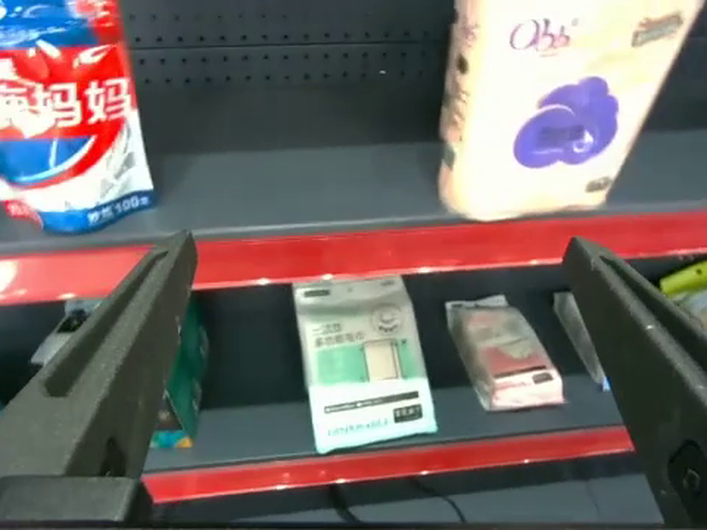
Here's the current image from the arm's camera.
Operator: Quick one: depth of pixel (416, 357)?
1: 56.5in
2: 6.5in
3: 27.5in
4: 13.3in
Robot: 3: 27.5in
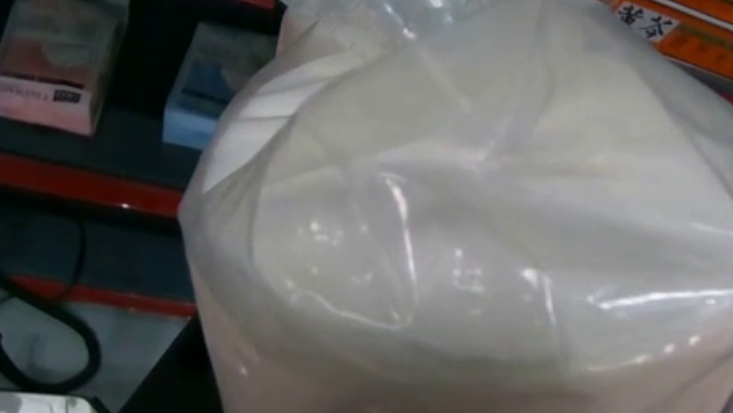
Operator: Quick one: depth of pixel (26, 216)?
1: 73.4in
2: 39.4in
3: 21.2in
Robot: 2: 39.4in
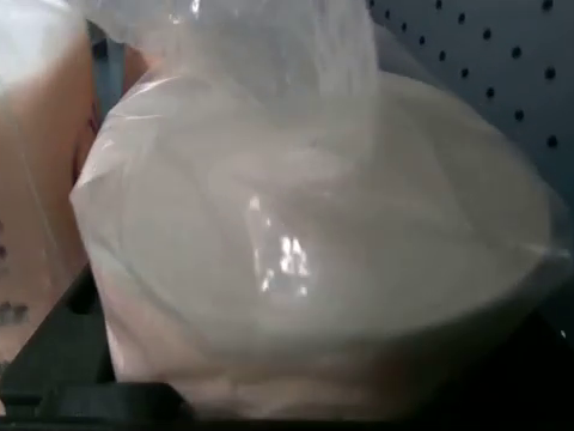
Operator: Quick one: depth of pixel (549, 110)?
1: 24.3in
2: 14.3in
3: 5.0in
4: 8.4in
Robot: 4: 8.4in
